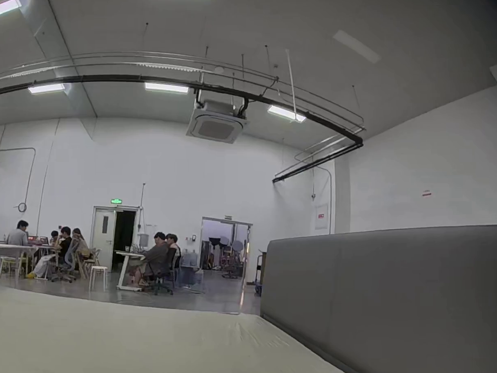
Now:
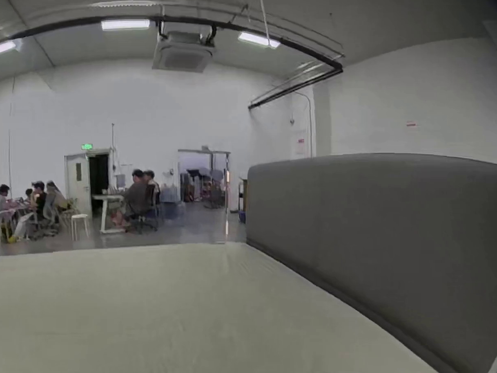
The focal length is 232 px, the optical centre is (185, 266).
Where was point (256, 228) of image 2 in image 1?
[270, 301]
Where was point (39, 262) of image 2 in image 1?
[55, 303]
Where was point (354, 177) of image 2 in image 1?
[368, 253]
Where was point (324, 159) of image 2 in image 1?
[342, 235]
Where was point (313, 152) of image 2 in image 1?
[332, 229]
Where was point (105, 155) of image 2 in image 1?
[132, 213]
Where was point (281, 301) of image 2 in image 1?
out of view
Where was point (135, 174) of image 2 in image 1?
[158, 236]
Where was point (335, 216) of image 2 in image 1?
[349, 292]
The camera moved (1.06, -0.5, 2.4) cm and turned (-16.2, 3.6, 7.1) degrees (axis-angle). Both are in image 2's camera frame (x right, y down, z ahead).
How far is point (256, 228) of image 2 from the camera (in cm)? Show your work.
Same point in image 1: (270, 301)
Lens distortion: small
Corrected for the turn = (270, 301) rotated by (16.2, -3.6, -7.1) degrees = (254, 225)
Parallax in y = 225 - 228 = -3 px, too small to triangulate
Estimated depth ≈ 134.6 cm
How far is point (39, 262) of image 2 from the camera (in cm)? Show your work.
Same point in image 1: (55, 303)
Lens distortion: too large to triangulate
Estimated depth ≈ 117.1 cm
